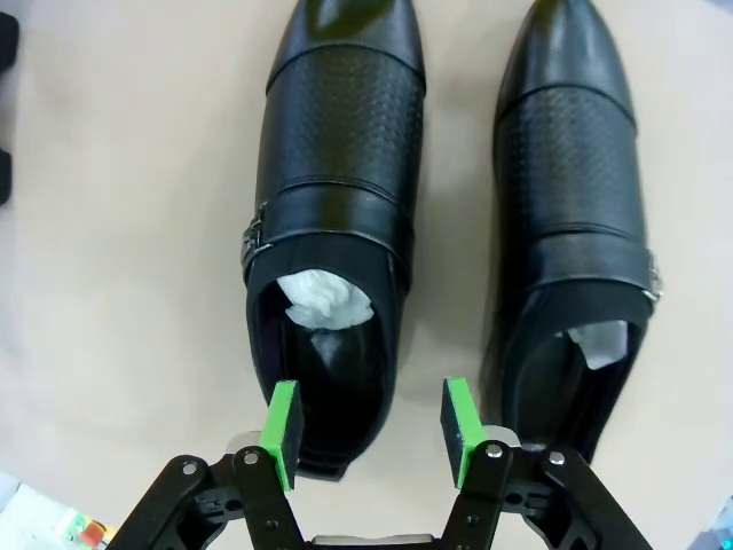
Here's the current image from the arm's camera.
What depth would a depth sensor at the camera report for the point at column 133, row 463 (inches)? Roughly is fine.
13 in

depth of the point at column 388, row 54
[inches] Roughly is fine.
7 in

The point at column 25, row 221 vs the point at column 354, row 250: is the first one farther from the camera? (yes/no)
yes

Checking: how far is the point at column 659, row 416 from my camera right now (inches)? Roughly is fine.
10 in

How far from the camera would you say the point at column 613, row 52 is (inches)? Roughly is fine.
7 in

